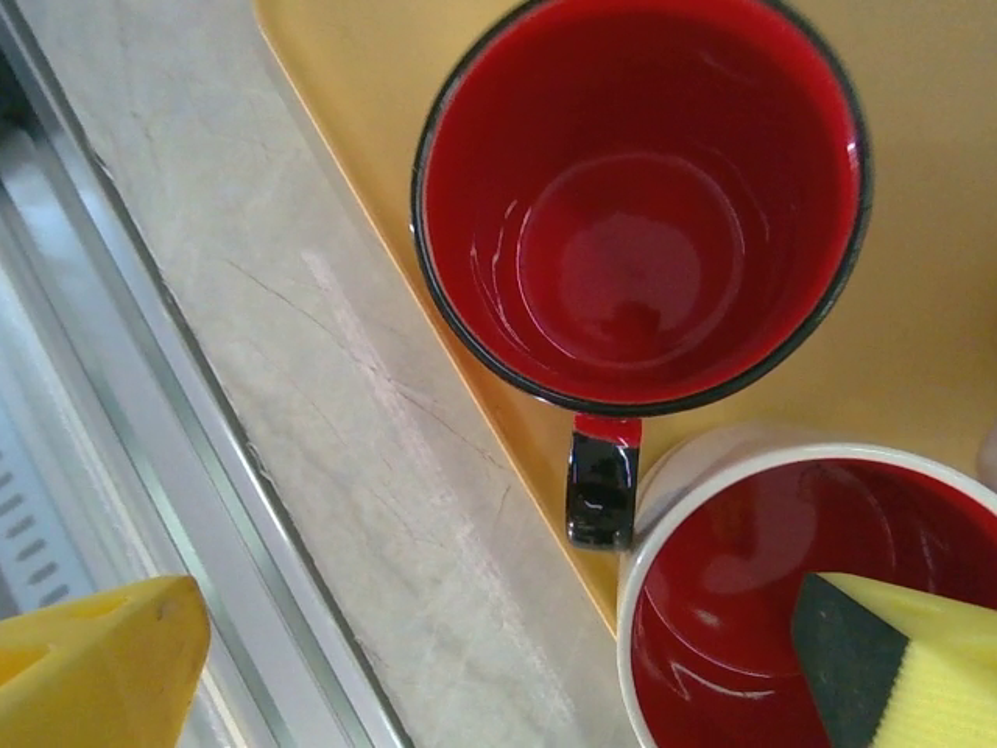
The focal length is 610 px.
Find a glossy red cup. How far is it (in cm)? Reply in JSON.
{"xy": [639, 203], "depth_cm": 19.5}
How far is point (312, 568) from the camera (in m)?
0.231
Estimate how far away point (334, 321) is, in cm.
22.8
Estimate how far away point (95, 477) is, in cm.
25.0
